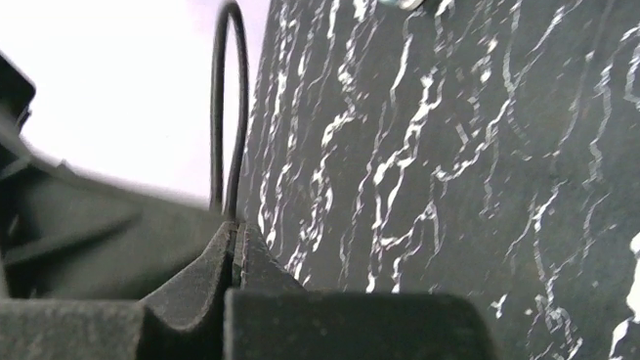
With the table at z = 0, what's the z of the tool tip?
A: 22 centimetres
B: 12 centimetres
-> A
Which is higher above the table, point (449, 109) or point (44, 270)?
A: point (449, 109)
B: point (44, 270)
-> B
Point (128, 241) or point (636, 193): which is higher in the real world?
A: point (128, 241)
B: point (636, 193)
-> A
